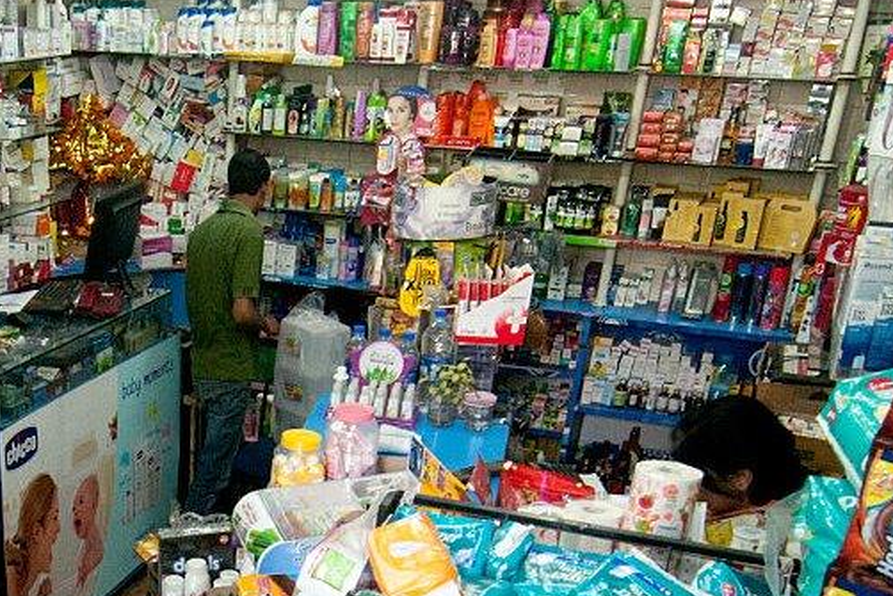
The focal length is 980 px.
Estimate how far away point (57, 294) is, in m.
4.99
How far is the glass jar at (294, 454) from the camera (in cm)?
310.4
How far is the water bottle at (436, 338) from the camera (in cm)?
418.0
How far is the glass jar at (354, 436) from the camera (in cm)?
329.7
